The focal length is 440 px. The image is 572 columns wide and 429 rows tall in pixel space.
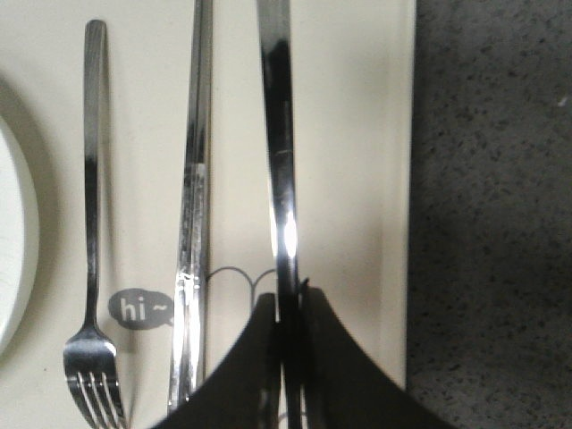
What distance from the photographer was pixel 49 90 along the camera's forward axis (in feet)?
0.686

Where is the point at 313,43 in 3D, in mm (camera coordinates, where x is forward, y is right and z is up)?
(189, 13, 69)

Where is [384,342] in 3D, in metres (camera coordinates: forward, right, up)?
(0.174, 0.040, -0.055)

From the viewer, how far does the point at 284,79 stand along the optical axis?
8.3 cm

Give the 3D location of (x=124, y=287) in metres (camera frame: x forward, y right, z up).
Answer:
(0.200, -0.072, -0.038)

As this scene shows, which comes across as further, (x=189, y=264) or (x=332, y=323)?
(x=189, y=264)

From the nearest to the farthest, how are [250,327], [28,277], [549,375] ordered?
[250,327]
[549,375]
[28,277]

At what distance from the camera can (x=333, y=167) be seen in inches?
7.33

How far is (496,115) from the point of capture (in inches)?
6.98

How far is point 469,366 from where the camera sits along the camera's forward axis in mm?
174

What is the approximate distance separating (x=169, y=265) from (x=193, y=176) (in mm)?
41

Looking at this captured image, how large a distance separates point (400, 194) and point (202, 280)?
0.303ft

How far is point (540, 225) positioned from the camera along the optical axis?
0.173m

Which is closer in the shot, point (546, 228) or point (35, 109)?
point (546, 228)

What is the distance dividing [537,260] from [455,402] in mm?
64

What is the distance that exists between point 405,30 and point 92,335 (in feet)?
0.588

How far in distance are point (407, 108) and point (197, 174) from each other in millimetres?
93

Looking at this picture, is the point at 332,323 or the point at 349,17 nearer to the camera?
the point at 332,323

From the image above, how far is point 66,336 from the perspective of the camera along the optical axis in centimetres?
20.3

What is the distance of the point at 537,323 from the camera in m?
0.171

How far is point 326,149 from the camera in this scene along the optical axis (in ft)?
0.613

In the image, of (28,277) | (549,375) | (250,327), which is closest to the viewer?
(250,327)
